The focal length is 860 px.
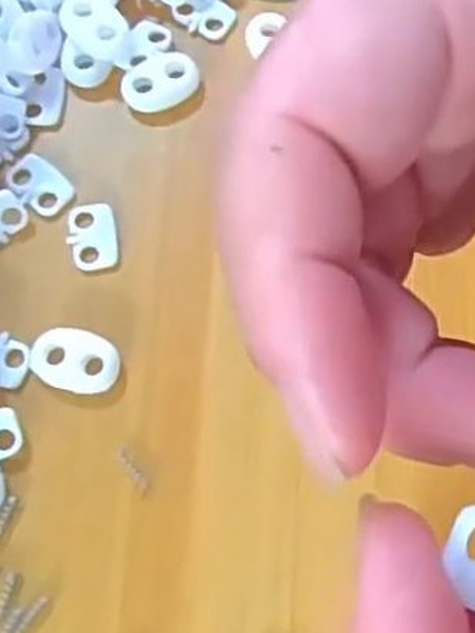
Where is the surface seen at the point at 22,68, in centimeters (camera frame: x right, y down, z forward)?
(-6.0, -7.0, 24.1)

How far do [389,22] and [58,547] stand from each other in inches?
6.50

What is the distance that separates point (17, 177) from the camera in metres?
0.24

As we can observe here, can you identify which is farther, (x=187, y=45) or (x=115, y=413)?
(x=187, y=45)

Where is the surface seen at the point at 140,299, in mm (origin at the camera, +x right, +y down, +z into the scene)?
(-26, -5, 234)

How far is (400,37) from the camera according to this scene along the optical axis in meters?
0.10

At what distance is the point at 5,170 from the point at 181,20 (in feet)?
0.22

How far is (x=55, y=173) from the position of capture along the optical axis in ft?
0.80

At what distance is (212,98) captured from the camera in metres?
0.25

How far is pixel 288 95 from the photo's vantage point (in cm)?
9.5

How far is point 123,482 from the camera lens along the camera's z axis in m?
0.23

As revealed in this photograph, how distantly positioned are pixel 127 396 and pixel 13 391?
0.03 metres

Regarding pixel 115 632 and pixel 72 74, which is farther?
pixel 72 74

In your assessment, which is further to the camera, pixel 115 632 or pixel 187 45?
pixel 187 45

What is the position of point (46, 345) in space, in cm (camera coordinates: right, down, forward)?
(-4.9, 0.7, 22.9)

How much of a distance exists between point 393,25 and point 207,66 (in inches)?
6.36

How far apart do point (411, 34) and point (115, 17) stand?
16.3cm

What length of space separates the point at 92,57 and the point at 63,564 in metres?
0.14

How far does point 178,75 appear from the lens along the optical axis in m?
0.24

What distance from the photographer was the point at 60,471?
8.90 inches

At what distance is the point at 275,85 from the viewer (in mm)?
96
